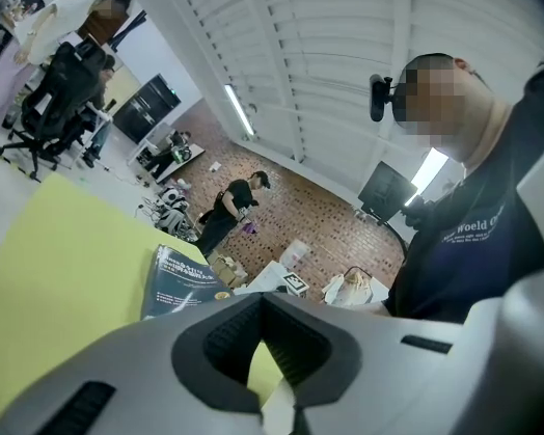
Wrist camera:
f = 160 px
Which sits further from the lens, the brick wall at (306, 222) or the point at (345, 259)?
The brick wall at (306, 222).
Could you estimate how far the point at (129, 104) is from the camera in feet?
~14.7 feet.
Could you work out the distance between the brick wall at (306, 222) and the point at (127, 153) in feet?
~17.7 feet.
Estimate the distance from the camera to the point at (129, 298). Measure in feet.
~0.7 feet.
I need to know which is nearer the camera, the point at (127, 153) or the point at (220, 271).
The point at (220, 271).
